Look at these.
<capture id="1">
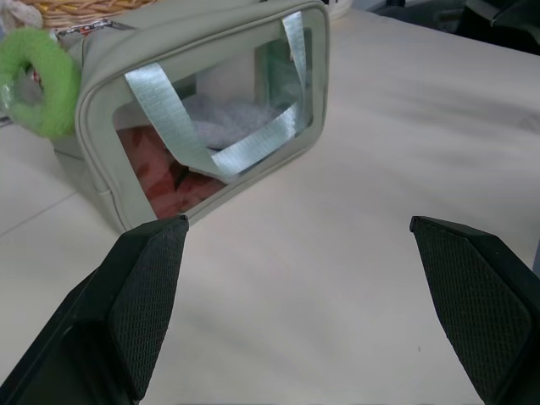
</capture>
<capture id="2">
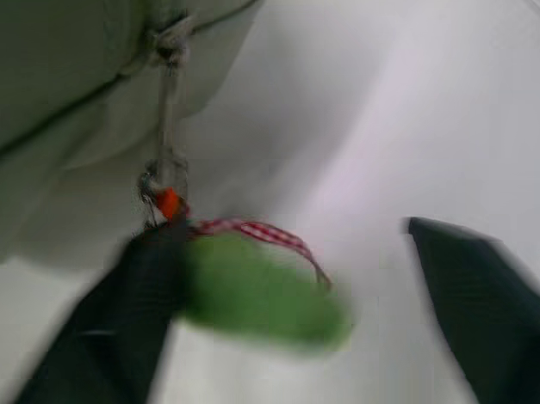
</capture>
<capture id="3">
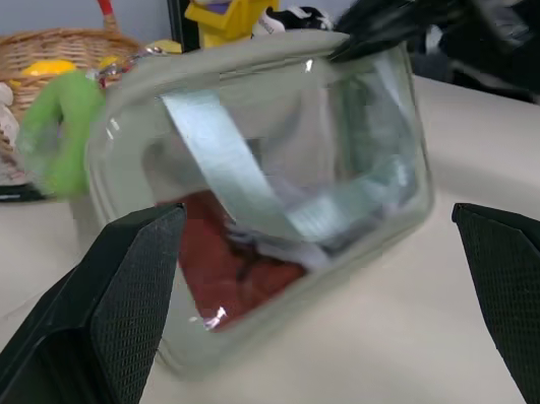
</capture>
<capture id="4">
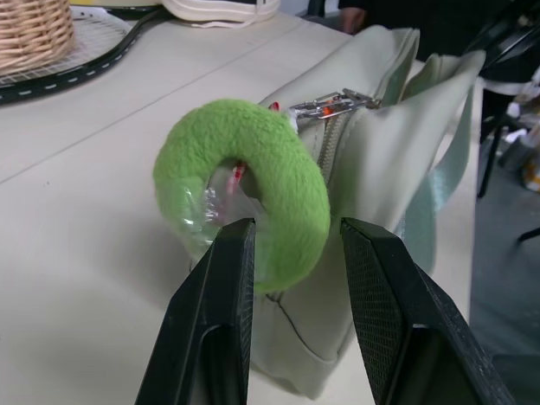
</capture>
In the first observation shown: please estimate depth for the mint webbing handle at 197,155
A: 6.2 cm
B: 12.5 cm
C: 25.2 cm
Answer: C
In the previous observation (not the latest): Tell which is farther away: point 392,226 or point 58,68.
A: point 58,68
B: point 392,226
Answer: A
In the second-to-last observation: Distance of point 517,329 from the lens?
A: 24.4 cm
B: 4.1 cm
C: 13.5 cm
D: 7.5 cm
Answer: D
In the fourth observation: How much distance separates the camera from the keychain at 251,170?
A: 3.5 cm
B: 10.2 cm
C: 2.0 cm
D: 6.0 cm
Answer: B
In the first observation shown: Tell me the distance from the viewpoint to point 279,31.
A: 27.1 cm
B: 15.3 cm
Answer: A
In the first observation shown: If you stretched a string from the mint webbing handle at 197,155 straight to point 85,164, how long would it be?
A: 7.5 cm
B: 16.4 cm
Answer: A
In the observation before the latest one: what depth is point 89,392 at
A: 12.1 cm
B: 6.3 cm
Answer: B
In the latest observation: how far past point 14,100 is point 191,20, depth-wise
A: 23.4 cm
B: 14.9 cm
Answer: A
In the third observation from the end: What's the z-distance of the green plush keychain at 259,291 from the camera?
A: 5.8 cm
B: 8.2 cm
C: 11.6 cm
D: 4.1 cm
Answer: B
